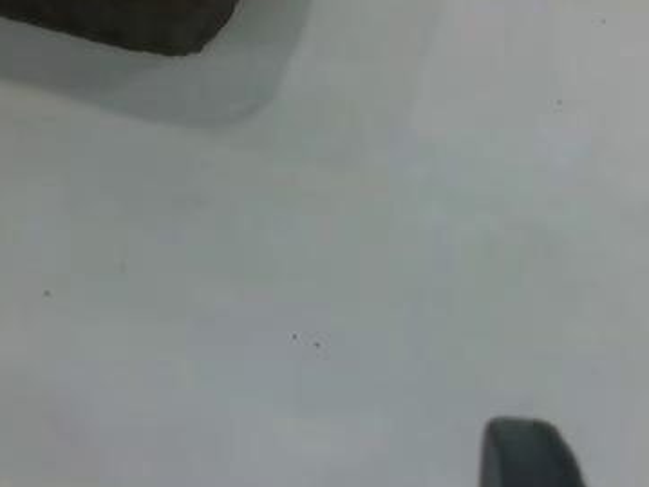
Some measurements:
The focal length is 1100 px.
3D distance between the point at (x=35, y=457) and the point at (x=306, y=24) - 25.0 centimeters
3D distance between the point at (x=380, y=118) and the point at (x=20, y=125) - 16.9 centimeters
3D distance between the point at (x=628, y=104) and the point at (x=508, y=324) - 13.8 centimeters
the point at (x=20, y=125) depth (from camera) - 50.4 centimeters
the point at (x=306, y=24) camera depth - 54.9 centimeters
